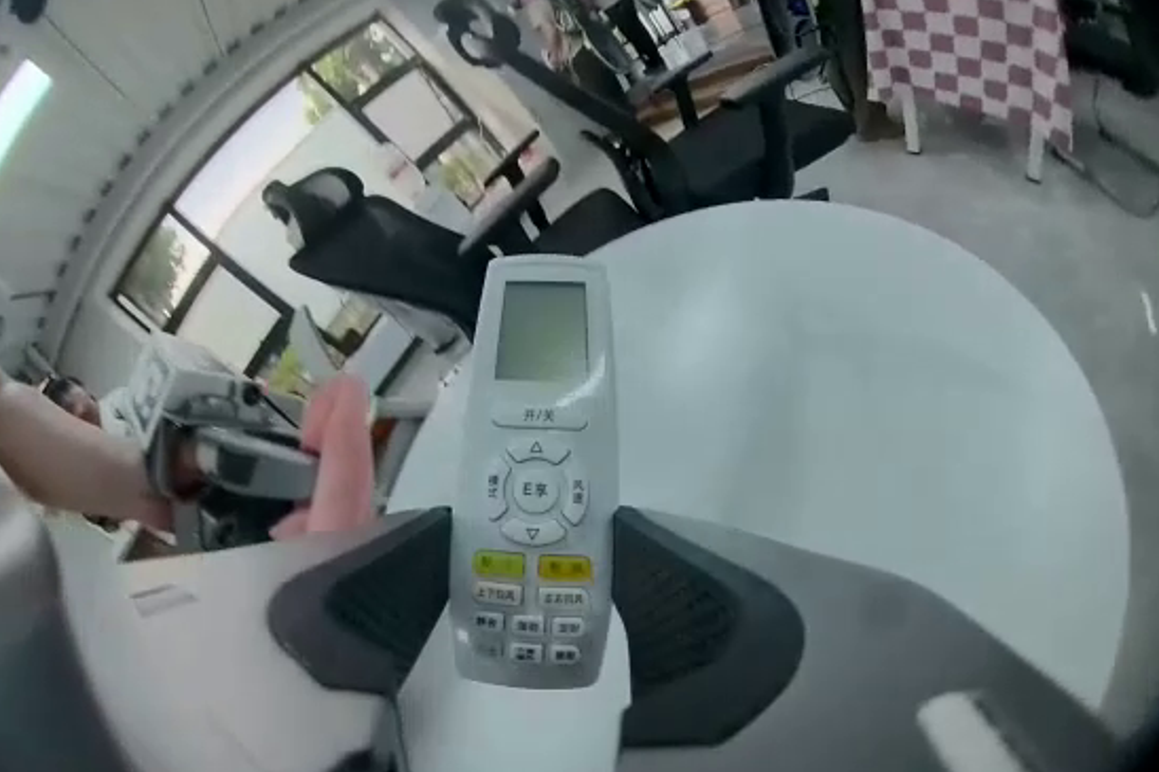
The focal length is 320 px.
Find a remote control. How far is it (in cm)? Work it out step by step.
Location: (536, 498)
Edge pixels: (462, 467), (616, 476)
Apparent span = sqrt((616 - 462)**2 + (476 - 467)**2) = 154 px
Actual span ~ 4.7 cm
Depth = focal length * actual span / apparent span = 320 * 4.7 / 154 = 9.8 cm
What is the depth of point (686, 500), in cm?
14.0
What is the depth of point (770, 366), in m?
0.148
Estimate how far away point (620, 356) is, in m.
0.224
